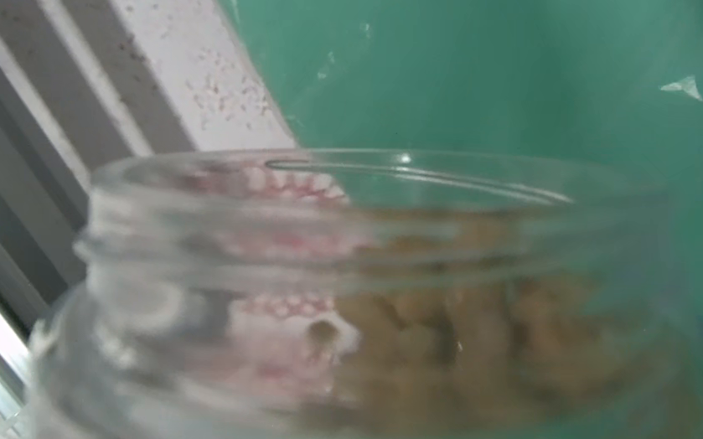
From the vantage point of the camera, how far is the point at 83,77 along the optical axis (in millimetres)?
360

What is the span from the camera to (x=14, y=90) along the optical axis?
350 mm

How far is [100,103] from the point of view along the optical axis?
367 mm

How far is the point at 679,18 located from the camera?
157 millimetres

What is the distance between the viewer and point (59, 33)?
1.148 ft

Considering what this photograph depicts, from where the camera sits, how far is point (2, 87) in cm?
34.2

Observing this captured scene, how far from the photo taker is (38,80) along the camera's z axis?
1.153 feet

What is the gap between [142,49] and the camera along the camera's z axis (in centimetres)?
37.0
